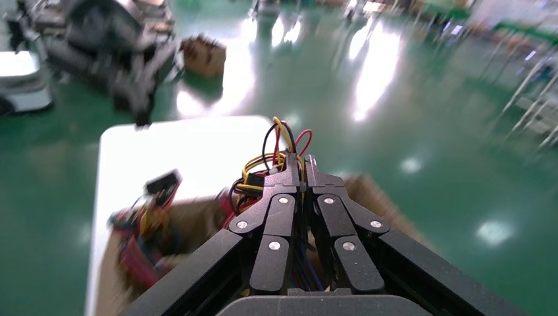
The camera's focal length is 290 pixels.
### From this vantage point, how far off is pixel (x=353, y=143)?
About 2.46 meters.

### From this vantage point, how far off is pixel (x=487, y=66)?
About 4.98 meters.

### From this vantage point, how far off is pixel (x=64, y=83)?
About 2.40 meters.

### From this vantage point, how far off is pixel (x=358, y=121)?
About 2.77 meters.

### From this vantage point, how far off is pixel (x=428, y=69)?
About 4.36 meters.

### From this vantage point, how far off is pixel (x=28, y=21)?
About 1.74 meters.

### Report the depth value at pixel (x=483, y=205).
About 2.12 meters.

